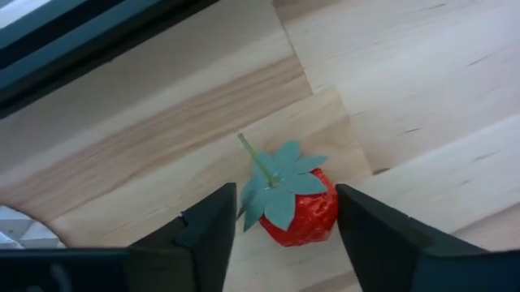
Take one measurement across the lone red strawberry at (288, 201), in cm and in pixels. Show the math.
Actual span ≈ 4.3 cm
Edges: (288, 142), (288, 246)
Apparent span = 246 − 142 = 104 px
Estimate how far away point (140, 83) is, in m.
0.117
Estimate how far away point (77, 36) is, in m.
0.101
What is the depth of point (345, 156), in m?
0.115
